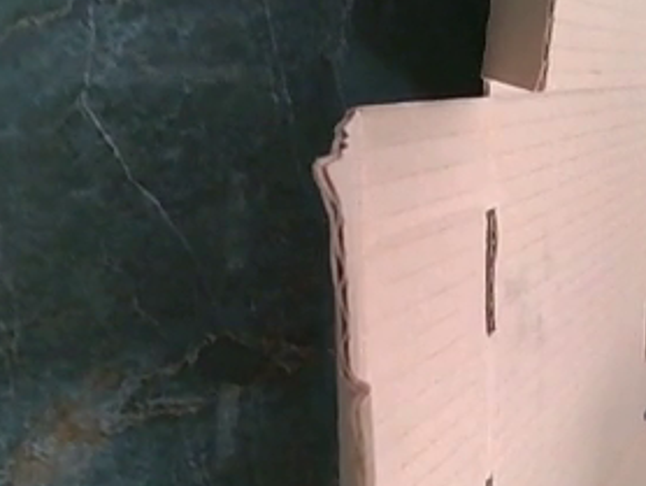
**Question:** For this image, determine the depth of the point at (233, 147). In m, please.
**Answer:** 0.137 m

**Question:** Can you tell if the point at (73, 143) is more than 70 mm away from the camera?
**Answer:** Yes

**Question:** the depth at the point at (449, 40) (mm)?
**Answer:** 177 mm

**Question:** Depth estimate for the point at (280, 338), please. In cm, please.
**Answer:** 15.1 cm

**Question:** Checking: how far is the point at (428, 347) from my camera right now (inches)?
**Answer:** 4.6 in

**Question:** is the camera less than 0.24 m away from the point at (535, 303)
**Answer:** Yes

